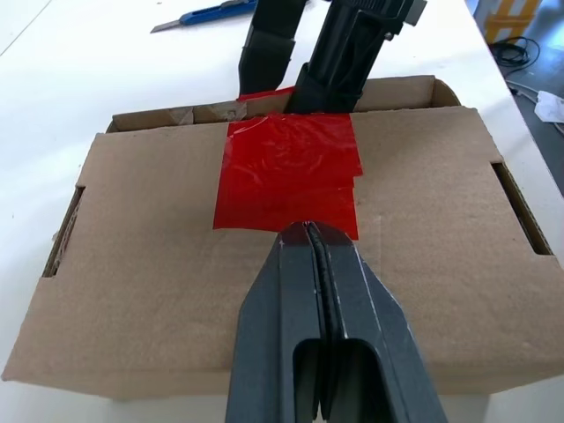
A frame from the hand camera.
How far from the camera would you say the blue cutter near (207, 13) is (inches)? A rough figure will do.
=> 12in
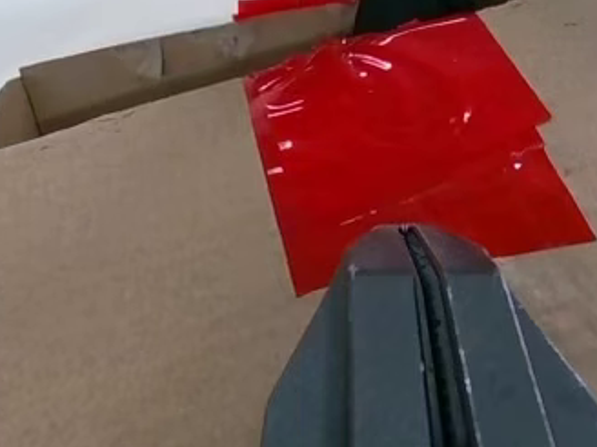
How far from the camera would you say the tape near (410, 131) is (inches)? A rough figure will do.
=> 5in
